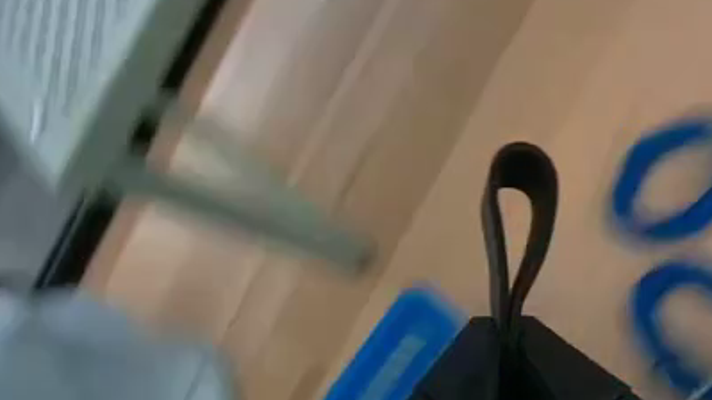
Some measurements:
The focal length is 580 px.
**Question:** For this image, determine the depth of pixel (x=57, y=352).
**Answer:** 0.267 m

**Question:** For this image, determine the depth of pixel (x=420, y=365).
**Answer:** 0.209 m

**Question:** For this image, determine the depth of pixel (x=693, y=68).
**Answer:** 0.222 m

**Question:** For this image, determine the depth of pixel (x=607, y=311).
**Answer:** 0.215 m

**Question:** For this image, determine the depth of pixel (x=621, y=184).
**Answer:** 0.227 m

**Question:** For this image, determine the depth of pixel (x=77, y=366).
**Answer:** 0.272 m

